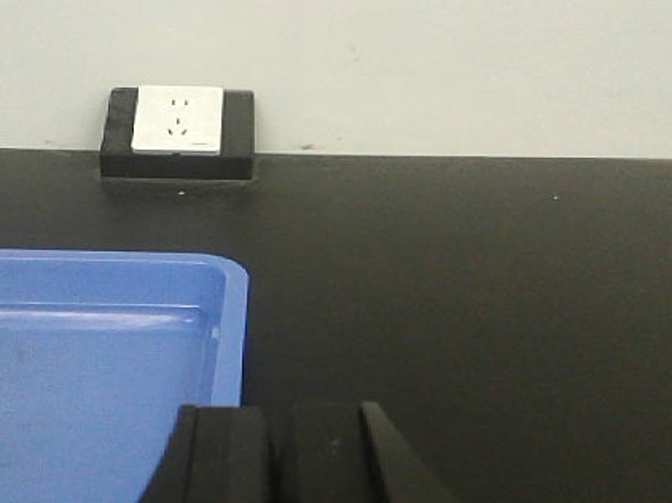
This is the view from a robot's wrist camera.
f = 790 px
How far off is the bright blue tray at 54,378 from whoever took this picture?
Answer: Approximately 44.8 centimetres.
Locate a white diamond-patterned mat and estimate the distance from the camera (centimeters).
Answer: There isn't a white diamond-patterned mat in this view.
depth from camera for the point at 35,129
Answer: Approximately 84.4 centimetres.
